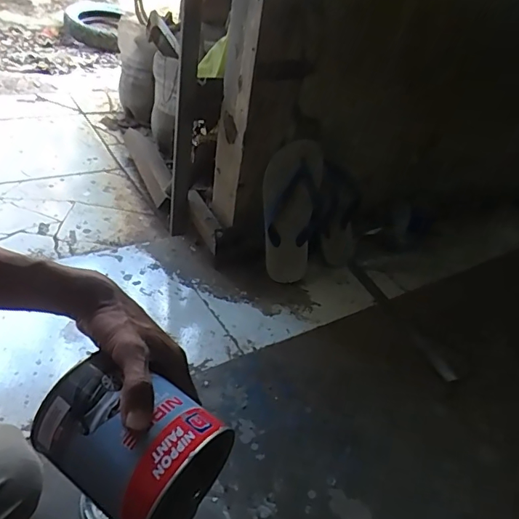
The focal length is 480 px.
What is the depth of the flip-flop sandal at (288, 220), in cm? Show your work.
Endpoints: (300, 139), (276, 282)
True size ≈ 27.7 cm
Apparent size = √((300 − 276)² + (282 − 139)²) = 145 px
Depth = focal length × true size ÷ apparent size = 480 × 27.7 ÷ 145 = 91.7 cm
